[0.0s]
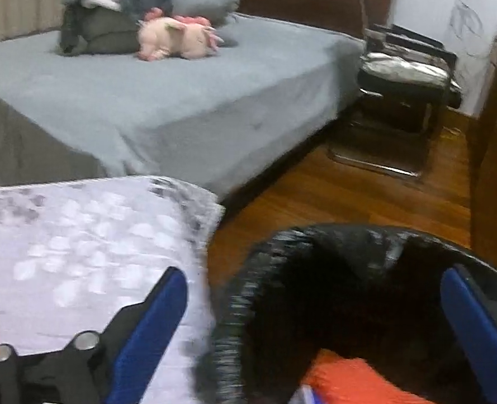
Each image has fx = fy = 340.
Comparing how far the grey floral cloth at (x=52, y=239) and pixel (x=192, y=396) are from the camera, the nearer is pixel (x=192, y=396).
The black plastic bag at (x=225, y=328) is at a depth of twenty-three centimetres.
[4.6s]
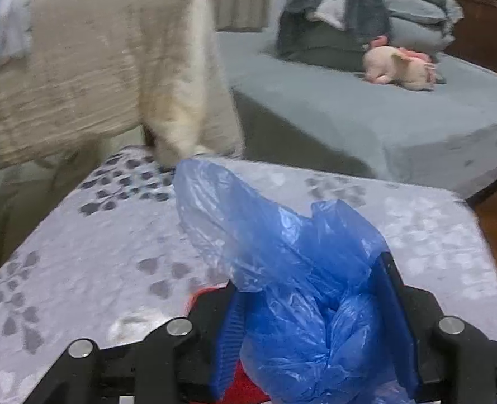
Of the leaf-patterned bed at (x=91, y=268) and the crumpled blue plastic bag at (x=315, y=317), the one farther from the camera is the leaf-patterned bed.
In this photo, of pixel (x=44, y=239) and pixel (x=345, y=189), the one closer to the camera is pixel (x=44, y=239).
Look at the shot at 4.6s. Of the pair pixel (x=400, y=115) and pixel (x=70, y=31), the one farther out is pixel (x=400, y=115).
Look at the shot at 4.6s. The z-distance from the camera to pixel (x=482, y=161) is one hundred five centimetres.
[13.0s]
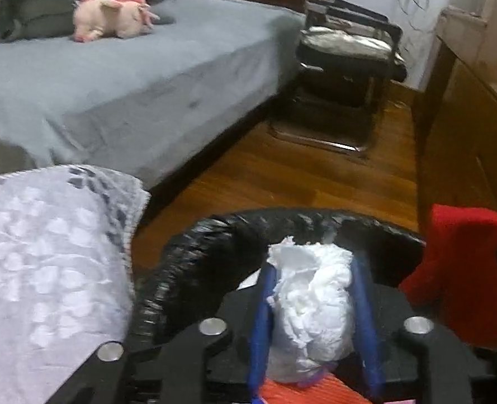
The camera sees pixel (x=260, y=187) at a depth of one hundred twenty-four centimetres.
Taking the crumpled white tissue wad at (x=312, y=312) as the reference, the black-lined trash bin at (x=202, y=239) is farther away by seventeen centimetres.
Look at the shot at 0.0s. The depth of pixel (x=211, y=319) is twenty-nine centimetres.
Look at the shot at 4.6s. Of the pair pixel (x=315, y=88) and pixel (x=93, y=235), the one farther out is pixel (x=315, y=88).
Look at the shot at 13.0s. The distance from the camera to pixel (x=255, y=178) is one hundred twenty-eight centimetres.
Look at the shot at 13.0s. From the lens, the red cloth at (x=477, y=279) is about fifteen centimetres away.
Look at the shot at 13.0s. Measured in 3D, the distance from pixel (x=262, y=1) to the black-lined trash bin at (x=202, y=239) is two hundred twenty-five centimetres.
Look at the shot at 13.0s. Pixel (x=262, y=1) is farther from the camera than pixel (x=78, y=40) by one hundred six centimetres.
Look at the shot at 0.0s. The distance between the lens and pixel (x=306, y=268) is thirty-one centimetres.
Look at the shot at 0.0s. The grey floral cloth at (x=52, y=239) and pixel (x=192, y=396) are twenty-three centimetres apart.
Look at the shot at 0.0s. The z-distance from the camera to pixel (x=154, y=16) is one hundred twelve centimetres.
